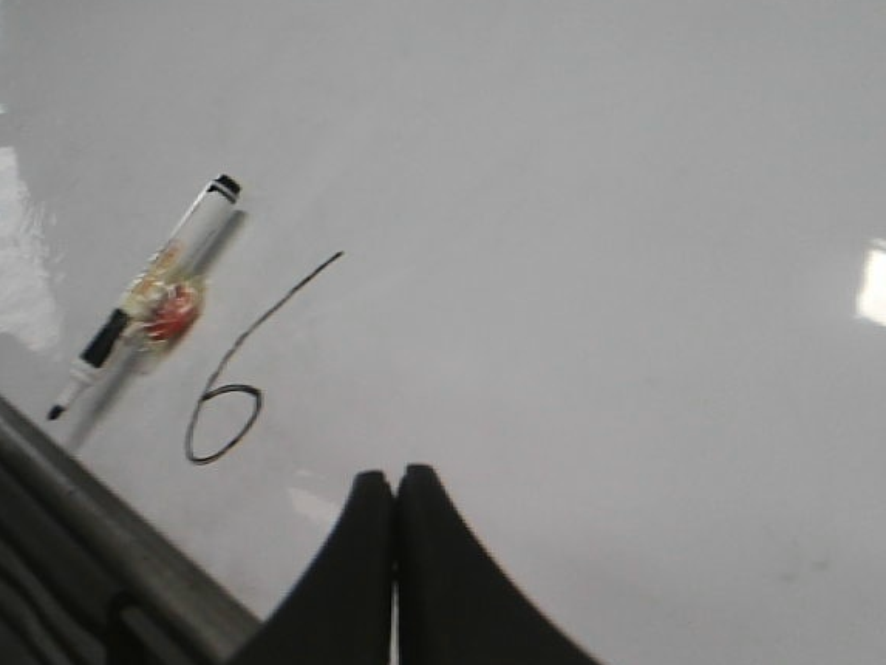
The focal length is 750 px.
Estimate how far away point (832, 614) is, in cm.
19.2
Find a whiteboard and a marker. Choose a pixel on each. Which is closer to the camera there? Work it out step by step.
Whiteboard: pixel (596, 186), depth ~ 29.5 cm
Marker: pixel (177, 263), depth ~ 37.0 cm
Comparison: 29.5 < 37.0
Answer: whiteboard
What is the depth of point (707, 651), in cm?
20.2
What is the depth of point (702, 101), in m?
0.28
